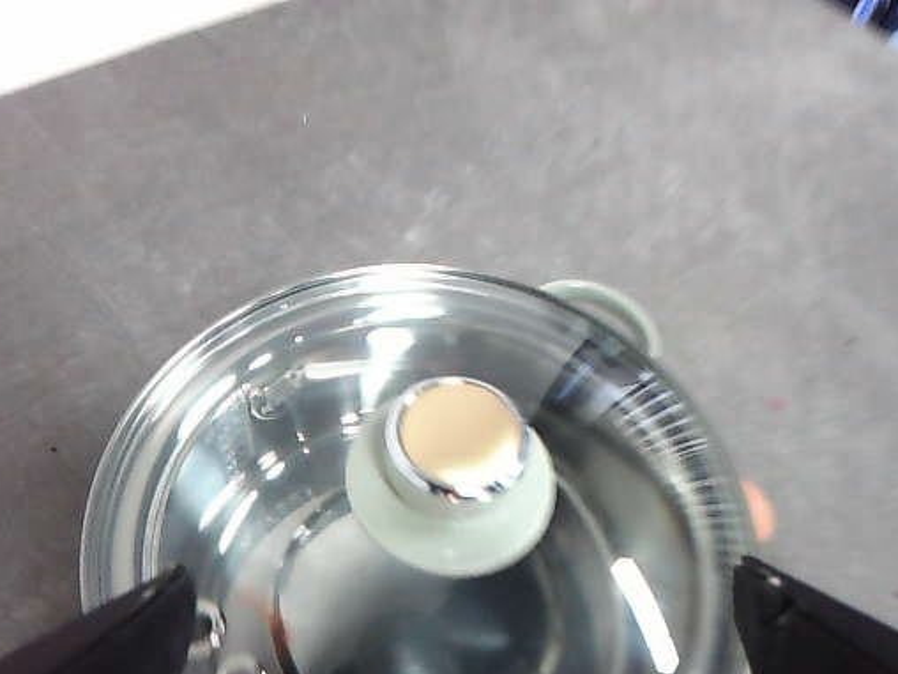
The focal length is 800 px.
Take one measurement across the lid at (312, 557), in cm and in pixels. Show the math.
True span: about 23.7 cm
Opposite edges: (83, 557), (739, 557)
Span in pixels = 739 - 83 = 656 px
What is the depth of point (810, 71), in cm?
72.5
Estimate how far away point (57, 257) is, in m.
0.506
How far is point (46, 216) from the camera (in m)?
0.523
